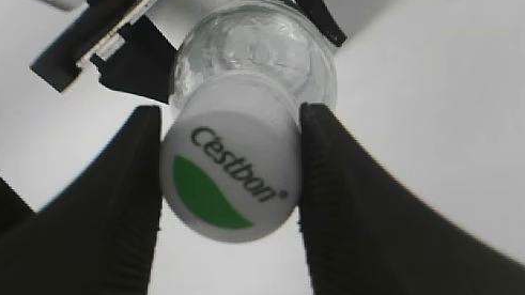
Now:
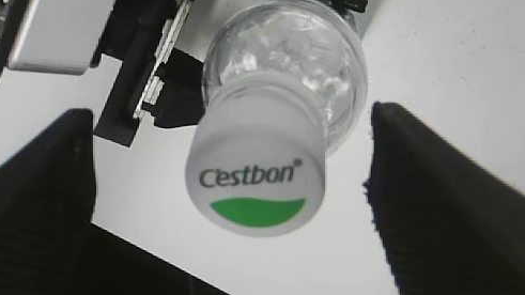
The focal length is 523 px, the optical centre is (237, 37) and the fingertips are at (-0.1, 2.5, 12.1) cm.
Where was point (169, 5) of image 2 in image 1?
out of view
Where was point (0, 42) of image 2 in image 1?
out of view
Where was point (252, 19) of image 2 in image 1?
[244, 15]
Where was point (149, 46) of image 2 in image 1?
[123, 2]
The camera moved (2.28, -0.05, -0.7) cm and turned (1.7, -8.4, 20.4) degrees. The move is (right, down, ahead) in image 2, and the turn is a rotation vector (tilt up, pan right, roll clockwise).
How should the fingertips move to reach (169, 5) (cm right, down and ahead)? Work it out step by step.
In image 1: out of view, so can't triangulate
Estimated depth ≈ 21.9 cm
Right of the camera = (x − centre x) × depth ÷ focal length = (169 − 237) × 21.9 ÷ 523 = -2.8 cm
Down from the camera = (y − centre y) × depth ÷ focal length = (5 − 37) × 21.9 ÷ 523 = -1.3 cm
Offset = (right, down, depth) − fingertips = (-2.8, -1.3, 21.9) − (-0.1, 2.5, 12.1) = (-2.7, -3.8, 9.8) cm
Between the fingers? no
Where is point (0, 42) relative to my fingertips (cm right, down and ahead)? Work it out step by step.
In image 1: out of view, so can't triangulate
Estimated depth ≈ 15.5 cm
Right of the camera = (x − centre x) × depth ÷ focal length = (0 − 237) × 15.5 ÷ 523 = -7.0 cm
Down from the camera = (y − centre y) × depth ÷ focal length = (42 − 37) × 15.5 ÷ 523 = 0.1 cm
Offset = (right, down, depth) − fingertips = (-7.0, 0.1, 15.5) − (-0.1, 2.5, 12.1) = (-6.9, -2.4, 3.4) cm
Between the fingers? no
